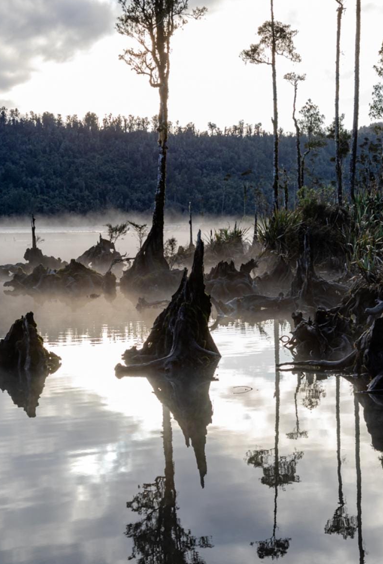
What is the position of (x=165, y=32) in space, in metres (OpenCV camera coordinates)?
(-1.10, -10.59, 30.67)

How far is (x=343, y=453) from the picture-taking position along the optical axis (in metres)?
7.11

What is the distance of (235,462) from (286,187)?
40.0 meters

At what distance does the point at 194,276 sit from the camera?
12.6 meters

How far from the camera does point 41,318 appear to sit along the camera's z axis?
66.7 feet

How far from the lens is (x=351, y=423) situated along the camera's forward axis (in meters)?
8.22

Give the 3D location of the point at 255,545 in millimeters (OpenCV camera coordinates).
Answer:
(449, 1844, 4914)

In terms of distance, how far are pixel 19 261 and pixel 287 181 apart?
62.8ft

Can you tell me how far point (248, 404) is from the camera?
9.46m

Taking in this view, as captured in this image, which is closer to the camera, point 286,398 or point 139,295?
point 286,398

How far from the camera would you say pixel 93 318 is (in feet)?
66.5

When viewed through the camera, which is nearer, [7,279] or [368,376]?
[368,376]

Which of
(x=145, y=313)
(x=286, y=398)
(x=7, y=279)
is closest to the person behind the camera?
(x=286, y=398)

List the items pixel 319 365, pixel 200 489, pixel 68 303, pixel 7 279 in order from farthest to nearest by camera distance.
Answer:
pixel 7 279
pixel 68 303
pixel 319 365
pixel 200 489

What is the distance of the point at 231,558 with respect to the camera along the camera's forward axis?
4723 millimetres

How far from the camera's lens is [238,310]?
2120 cm

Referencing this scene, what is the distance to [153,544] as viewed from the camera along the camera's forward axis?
5.01 meters

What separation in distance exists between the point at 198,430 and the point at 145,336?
8.08m

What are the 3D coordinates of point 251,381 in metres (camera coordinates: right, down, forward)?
(0.93, 1.55, 11.05)

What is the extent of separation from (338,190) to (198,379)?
1120 inches

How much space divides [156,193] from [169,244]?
9.32m

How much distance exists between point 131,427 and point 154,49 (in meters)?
24.8

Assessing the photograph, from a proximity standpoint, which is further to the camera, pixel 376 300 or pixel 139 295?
pixel 139 295
